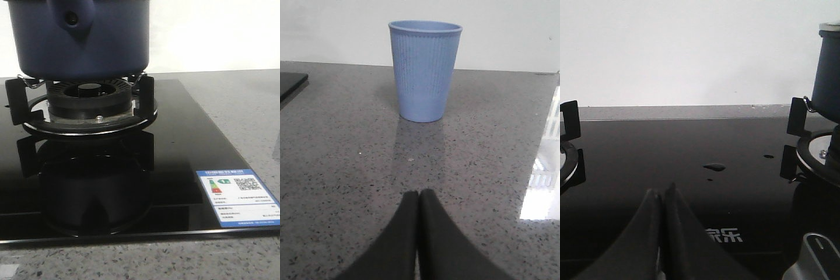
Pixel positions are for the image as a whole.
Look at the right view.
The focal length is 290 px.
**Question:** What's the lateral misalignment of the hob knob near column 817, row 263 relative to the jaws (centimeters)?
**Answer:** 9.1 centimeters to the right

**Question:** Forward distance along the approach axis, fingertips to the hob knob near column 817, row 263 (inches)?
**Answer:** 1.3 inches

